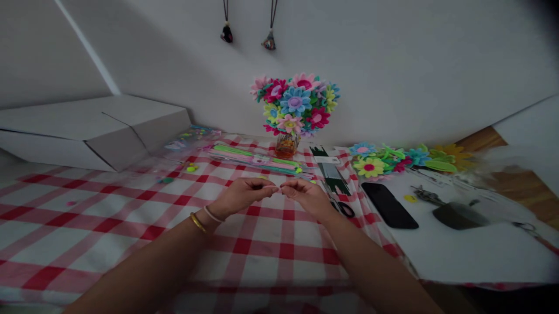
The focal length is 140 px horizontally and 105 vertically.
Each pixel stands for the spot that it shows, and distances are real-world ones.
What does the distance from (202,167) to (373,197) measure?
54.3 cm

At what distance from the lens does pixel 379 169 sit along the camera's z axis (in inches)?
17.04

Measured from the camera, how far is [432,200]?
0.452 meters

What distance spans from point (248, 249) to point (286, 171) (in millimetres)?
269

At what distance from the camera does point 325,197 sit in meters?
0.262

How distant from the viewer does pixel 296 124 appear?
1.271 feet

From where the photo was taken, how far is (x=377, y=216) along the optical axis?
0.366 metres

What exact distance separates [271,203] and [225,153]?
268 mm

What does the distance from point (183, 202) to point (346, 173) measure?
0.520 m

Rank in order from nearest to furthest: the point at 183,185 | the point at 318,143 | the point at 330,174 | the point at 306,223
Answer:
the point at 306,223 → the point at 183,185 → the point at 330,174 → the point at 318,143

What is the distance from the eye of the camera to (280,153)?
52.5 cm

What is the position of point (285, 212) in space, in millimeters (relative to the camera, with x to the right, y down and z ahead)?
(8, 177, 333)

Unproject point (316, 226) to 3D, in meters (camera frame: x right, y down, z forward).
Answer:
(0.079, 0.207, 0.311)

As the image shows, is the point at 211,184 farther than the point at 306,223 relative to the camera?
Yes

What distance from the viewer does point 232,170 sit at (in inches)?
17.13

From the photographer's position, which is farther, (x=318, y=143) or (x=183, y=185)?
(x=318, y=143)

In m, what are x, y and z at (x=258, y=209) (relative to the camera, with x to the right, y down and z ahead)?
(-0.057, 0.167, 0.332)

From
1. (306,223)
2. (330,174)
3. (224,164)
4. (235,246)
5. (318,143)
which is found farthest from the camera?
(318,143)

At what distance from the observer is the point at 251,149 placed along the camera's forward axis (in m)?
0.557

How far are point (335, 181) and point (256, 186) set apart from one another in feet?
1.000

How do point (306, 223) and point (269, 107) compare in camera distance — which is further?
point (269, 107)

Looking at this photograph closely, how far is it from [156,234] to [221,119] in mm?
531

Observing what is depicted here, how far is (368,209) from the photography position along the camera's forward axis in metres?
0.379
